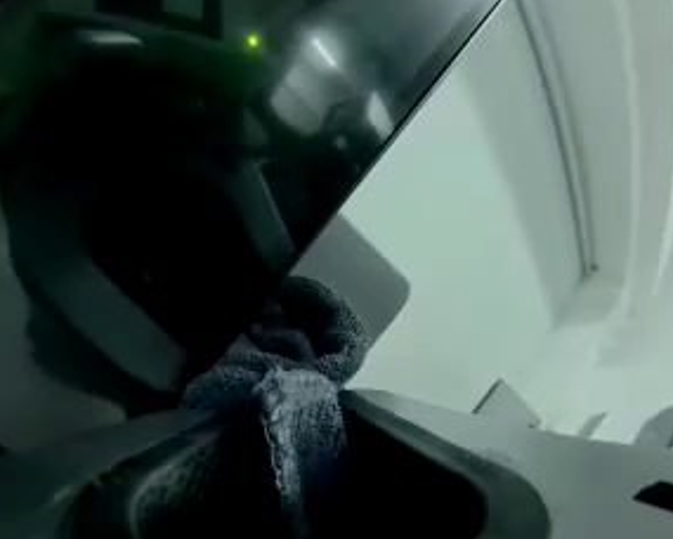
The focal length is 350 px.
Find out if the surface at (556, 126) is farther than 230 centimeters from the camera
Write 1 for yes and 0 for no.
0
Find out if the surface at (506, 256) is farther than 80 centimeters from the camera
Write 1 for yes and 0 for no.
1
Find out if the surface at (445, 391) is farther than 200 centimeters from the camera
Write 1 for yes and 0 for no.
0
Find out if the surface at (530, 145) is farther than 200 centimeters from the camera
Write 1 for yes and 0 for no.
0
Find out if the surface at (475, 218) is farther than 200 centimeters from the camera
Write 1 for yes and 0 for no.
0
